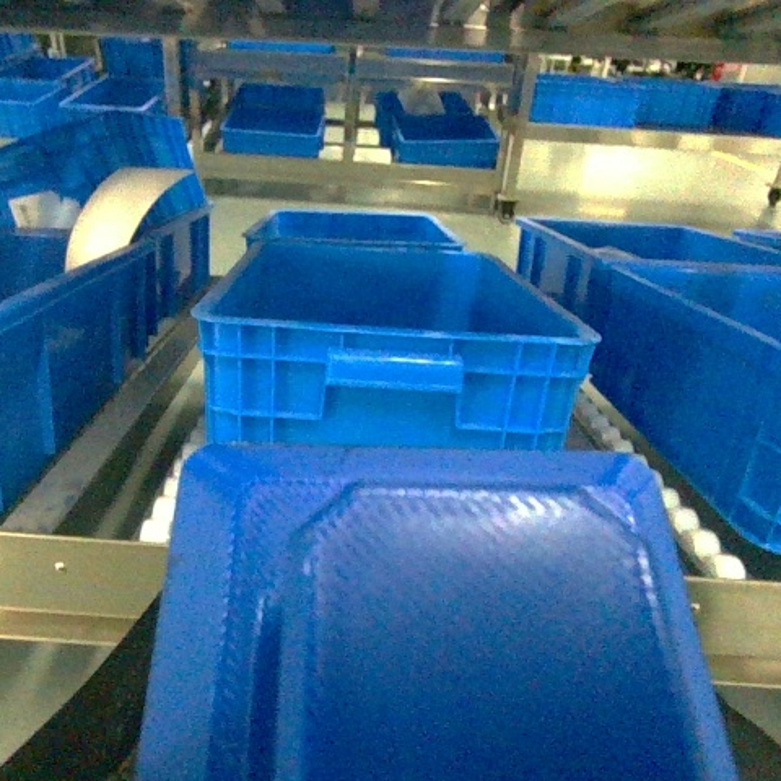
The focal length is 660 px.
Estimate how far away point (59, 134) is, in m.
0.86
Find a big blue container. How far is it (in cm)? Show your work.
Location: (335, 345)
Opposite edges: (200, 341), (592, 350)
Apparent span = sqrt((592 - 200)**2 + (350 - 341)**2) = 392 px
Physical span ~ 29.7 cm
Distance from the camera = focal length * physical span / apparent span = 660 * 29.7 / 392 = 50.0 cm
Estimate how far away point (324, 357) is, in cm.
49.9
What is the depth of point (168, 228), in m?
0.95
